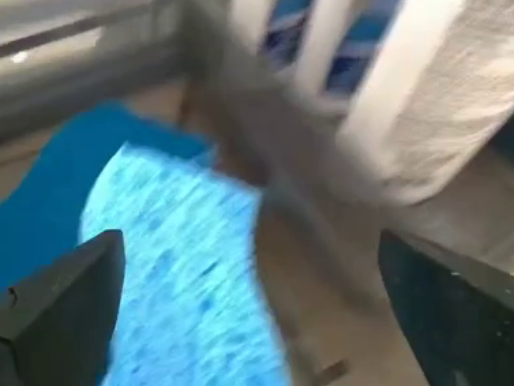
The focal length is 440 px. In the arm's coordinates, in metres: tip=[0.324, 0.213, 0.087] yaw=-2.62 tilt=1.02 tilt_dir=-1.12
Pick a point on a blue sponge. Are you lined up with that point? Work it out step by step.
Blue sponge: at (176, 272)
Where the gripper would land, going straight down: (220, 318)
Error right in the image: about -0.016 m
Error up in the image: about 0.015 m
Image right, in the arm's axes = (cos(yaw), sin(yaw)) = (cos(-2.62), sin(-2.62)) = (-0.867, -0.498)
Image up, in the arm's axes = (-sin(yaw), cos(yaw)) = (0.498, -0.867)
Move = error right * image right + error up * image up = -0.016 * (-0.867, -0.498) + 0.015 * (0.498, -0.867) = (0.021, -0.005) m
Target = tip + move = (0.324, 0.213) + (0.021, -0.005) = (0.345, 0.208) m
Distance to move = sqrt(0.021^2 + (-0.005)^2) = 0.022 m
Lined up (within 0.02 m)? 0.022 >= 0.02, so no
